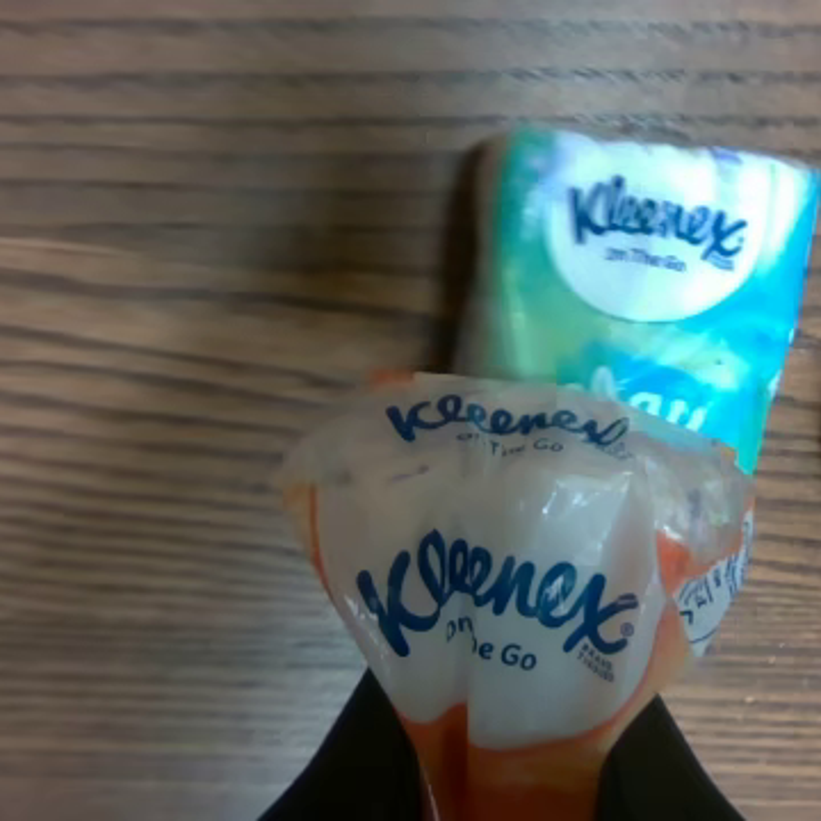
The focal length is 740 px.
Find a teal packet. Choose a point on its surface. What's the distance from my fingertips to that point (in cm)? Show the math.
Where the fingertips would meet: pixel (497, 675), depth ≈ 9.5 cm
Teal packet: pixel (646, 236), depth ≈ 10.9 cm
Ahead = object depth - fingertip depth = 10.9 - 9.5 = 1.4 cm
Right of the fingertips ≈ 2.2 cm
Down from the fingertips ≈ -6.0 cm
Distance = √(ahead² + right² + down²) = √(1.4² + 2.2² + (-6.0)²) = 6.5 cm
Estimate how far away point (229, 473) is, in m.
0.142
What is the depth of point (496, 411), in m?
0.079
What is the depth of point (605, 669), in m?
0.067
